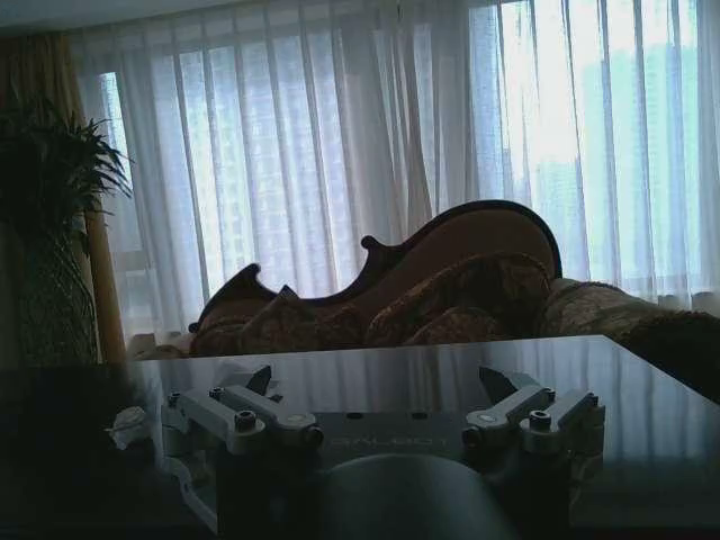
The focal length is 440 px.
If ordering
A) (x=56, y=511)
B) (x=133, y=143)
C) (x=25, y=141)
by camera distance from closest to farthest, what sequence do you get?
(x=56, y=511) < (x=25, y=141) < (x=133, y=143)

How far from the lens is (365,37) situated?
7.983 ft

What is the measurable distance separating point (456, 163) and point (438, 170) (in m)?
0.106

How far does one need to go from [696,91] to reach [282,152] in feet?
7.307

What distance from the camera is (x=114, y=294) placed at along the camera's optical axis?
2.709 meters

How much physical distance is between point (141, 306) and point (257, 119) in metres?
1.366

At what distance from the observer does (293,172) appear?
255.5cm

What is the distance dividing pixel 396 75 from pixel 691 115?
156.2cm

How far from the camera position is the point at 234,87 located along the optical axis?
2.543m

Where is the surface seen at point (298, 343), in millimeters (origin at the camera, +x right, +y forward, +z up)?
(-207, 1627, -261)

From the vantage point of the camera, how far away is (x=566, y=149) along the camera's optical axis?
93.64 inches

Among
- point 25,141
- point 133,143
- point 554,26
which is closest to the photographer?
point 25,141

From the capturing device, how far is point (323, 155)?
2.525 metres

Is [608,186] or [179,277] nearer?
[608,186]

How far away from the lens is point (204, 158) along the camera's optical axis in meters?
2.607

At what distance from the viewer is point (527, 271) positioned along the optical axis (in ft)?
5.316

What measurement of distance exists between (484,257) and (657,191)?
1.369 meters

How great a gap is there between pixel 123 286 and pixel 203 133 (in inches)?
42.72

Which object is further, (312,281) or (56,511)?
(312,281)

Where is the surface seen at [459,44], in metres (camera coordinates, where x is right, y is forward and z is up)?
(0.573, 2.400, 1.254)

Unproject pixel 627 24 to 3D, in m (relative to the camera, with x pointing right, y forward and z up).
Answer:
(1.418, 2.275, 1.297)

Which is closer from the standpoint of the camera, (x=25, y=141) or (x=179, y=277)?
(x=25, y=141)

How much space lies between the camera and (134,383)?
67.3 centimetres
